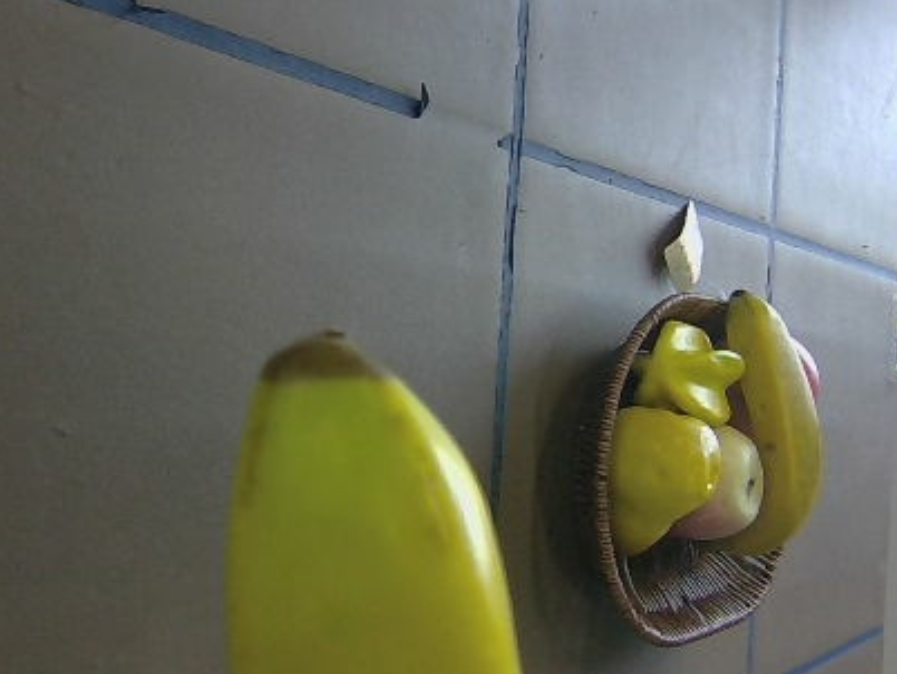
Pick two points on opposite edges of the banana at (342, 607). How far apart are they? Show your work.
Real size ≈ 3.7 cm
Edge pixels: (229, 628), (502, 580)
Size in the image = √((502 - 229)² + (628 - 580)²) = 277 px
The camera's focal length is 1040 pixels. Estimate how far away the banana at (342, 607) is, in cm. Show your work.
Distance = focal length · real size / size in the image = 1040 · 3.7 / 277 = 13.9 cm
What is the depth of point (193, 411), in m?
0.432
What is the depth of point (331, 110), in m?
0.489
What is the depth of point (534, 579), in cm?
62.7
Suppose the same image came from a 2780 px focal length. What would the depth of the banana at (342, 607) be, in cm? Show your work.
Distance = focal length · real size / size in the image = 2780 · 3.7 / 277 = 37.1 cm
